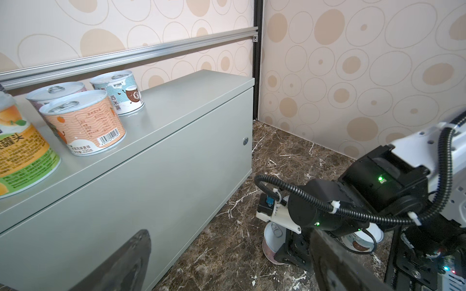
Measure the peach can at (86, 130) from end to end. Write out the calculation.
Real span ≈ 8.8 cm
Edge pixels: (69, 95), (98, 153)
Span in the image = √((98 − 69)² + (153 − 95)²) = 65 px
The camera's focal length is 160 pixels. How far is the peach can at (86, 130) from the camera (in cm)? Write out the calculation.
Depth = focal length × real span ÷ span in the image = 160 × 8.8 ÷ 65 = 21.7 cm
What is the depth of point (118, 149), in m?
0.24
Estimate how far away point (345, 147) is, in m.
0.77
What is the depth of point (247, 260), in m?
0.43
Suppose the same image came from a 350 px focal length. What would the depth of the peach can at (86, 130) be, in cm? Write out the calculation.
Depth = focal length × real span ÷ span in the image = 350 × 8.8 ÷ 65 = 47.4 cm
